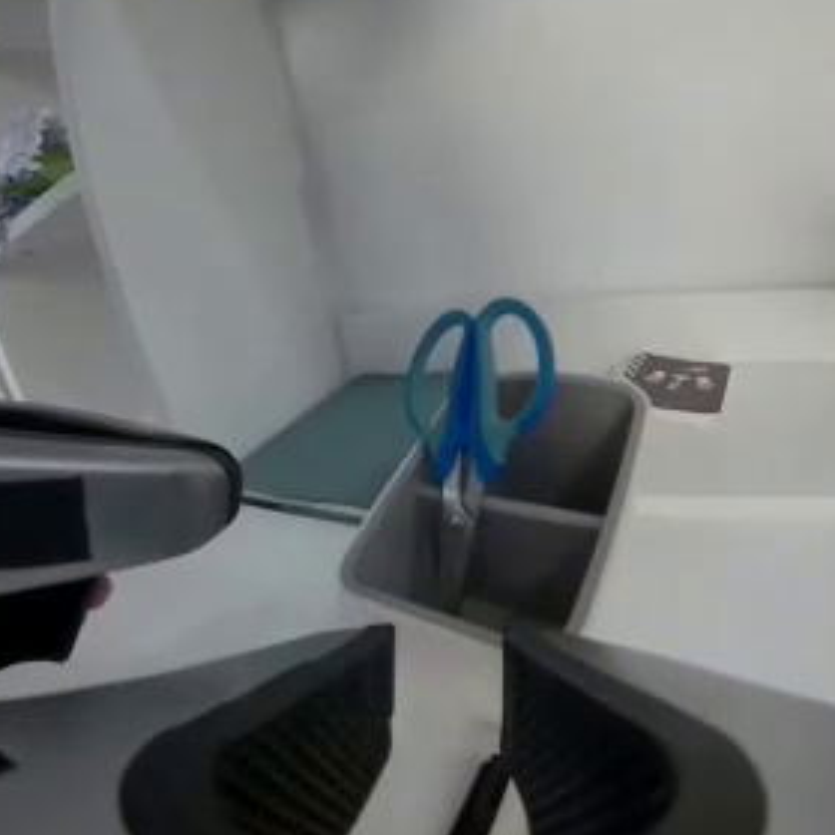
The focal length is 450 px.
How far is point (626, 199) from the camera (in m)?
0.362
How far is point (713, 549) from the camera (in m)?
0.207
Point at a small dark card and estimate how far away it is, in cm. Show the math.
Position in the image: (674, 387)
Opposite edges: (626, 378), (724, 390)
Span in pixels = √((724 - 626)² + (390 - 378)²) = 99 px
Actual span ≈ 7.7 cm
Depth = focal length × actual span / span in pixels = 450 × 7.7 / 99 = 35.0 cm
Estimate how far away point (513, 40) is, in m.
0.328
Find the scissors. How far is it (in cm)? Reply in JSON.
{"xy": [471, 438], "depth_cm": 17.6}
